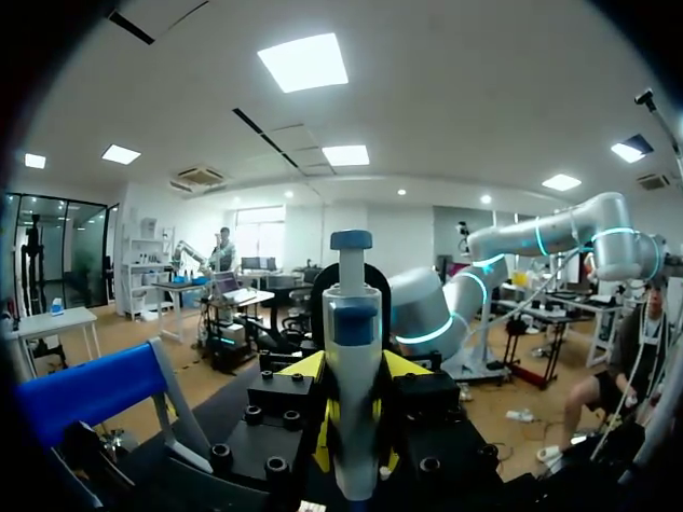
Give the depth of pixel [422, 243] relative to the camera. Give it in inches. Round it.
Estimated at 203 inches.
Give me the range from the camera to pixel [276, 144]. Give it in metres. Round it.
Roughly 2.71 metres from the viewpoint.
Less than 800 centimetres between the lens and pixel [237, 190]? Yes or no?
yes
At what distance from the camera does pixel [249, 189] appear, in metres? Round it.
Looks like 4.17 metres.
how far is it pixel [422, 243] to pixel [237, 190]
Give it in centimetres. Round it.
Straight line: 422 centimetres.
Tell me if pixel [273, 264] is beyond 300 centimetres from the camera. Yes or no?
yes
